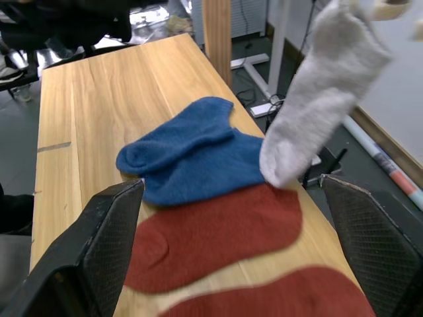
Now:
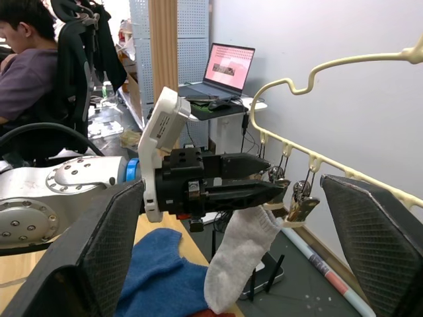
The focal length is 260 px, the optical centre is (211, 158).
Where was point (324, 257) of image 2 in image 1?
[393, 155]
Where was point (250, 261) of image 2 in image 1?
[330, 118]
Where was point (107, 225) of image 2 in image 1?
on the gripper
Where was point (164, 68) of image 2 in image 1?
out of view
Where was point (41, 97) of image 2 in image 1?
out of view
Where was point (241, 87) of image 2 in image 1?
out of view
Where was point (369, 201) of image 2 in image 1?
on the gripper
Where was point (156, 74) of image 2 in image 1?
out of view
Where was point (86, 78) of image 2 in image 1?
out of view
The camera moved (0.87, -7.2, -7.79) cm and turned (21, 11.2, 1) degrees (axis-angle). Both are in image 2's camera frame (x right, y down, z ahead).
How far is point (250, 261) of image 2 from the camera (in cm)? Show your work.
In image 1: (330, 118)
Lens distortion: small
Without the rotation = (330, 118) rotated by (-21, -11.2, -1) degrees = (273, 213)
Shift in y = 213 - 261 = -48 px
Pixels from centre = 213 - 158 = 55 px
Depth = (focal length · move down - pixels from centre · move ahead) / shift = (260 · (-7.2) - 55 · (-7.79)) / (-48) = (-1872 - (-428.45)) / (-48) = -1443.55 / (-48) = 30.1 cm
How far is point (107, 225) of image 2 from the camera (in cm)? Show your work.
In image 1: it moves with the camera, so can't triangulate
Depth by eye ≈ 7.0 cm
